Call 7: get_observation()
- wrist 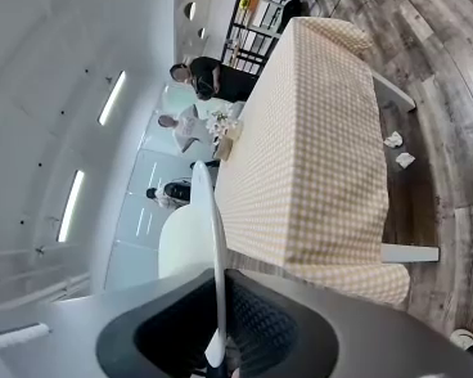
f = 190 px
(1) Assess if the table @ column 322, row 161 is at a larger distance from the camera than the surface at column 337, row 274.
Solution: Yes
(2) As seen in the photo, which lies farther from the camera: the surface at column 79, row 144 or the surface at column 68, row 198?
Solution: surface at column 79, row 144
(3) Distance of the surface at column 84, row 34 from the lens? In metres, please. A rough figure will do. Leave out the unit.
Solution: 2.3
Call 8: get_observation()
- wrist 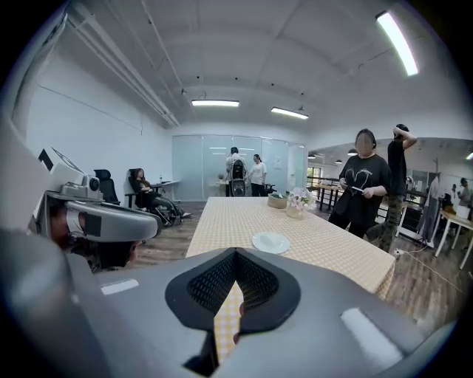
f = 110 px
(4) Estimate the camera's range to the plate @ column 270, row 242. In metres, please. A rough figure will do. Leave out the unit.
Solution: 0.4
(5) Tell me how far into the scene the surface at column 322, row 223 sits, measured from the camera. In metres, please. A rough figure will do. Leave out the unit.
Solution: 0.6
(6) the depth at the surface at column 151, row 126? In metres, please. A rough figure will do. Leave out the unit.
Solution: 2.5
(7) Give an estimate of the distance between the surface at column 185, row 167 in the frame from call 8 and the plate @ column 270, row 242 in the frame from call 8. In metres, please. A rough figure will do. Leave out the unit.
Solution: 3.8
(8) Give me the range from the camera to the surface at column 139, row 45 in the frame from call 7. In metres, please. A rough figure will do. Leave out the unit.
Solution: 3.5
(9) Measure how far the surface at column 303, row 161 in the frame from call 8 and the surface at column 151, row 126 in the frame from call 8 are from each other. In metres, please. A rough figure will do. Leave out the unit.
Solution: 5.6
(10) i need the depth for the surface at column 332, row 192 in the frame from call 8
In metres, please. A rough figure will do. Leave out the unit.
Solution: 2.7
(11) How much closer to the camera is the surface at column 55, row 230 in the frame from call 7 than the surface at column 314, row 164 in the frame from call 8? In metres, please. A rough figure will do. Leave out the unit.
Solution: 2.4
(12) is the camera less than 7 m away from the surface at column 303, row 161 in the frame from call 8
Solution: Yes
